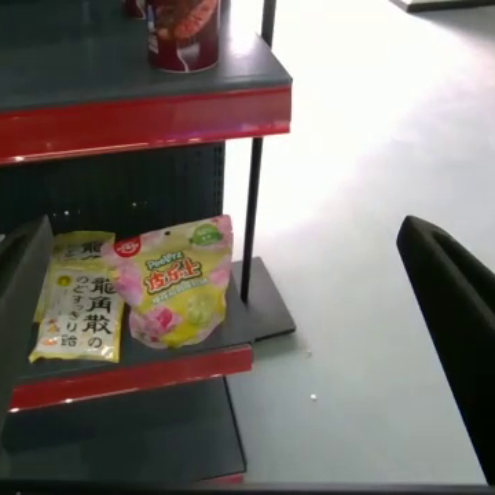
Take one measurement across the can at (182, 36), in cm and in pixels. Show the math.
Physical size ~ 6.1 cm
Opposite edges: (149, 36), (219, 36)
Size in the image = 219 - 149 = 70 px
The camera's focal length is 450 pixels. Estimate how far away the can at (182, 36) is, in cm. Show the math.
Distance = focal length * physical size / size in the image = 450 * 6.1 / 70 = 39.2 cm
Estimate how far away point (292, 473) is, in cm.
104.4
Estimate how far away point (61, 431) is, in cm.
101.6
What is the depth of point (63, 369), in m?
0.667
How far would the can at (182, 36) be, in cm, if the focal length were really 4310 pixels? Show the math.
Distance = focal length * physical size / size in the image = 4310 * 6.1 / 70 = 375.6 cm
